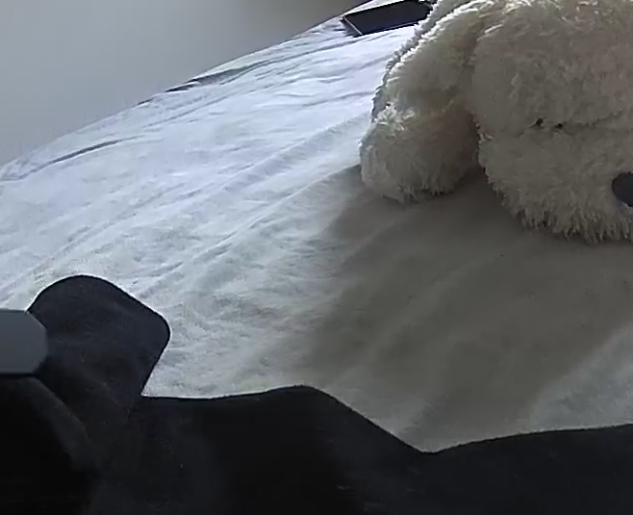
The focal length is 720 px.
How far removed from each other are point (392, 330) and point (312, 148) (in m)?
0.290

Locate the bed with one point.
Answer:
(256,209)

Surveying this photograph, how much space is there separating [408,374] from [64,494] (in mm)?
112

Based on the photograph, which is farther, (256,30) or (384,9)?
(256,30)

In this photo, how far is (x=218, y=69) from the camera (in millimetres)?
1267

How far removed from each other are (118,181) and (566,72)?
18.30 inches

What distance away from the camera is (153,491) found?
0.577ft

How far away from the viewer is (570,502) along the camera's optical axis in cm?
14.1

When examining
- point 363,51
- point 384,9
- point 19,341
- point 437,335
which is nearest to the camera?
point 19,341

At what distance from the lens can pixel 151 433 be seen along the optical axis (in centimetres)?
20.0

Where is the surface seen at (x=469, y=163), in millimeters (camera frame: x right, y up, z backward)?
(81, 52, -374)

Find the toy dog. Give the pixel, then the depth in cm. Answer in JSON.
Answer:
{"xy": [593, 95], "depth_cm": 27.3}

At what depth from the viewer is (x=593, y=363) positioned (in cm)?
20.7

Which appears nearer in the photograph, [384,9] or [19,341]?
[19,341]

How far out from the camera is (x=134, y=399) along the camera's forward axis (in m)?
0.224

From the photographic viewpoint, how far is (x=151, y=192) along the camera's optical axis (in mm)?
571

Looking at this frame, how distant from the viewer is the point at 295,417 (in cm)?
17.8

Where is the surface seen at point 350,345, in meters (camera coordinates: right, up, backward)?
(0.012, -0.031, -0.255)

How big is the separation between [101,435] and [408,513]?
0.100m
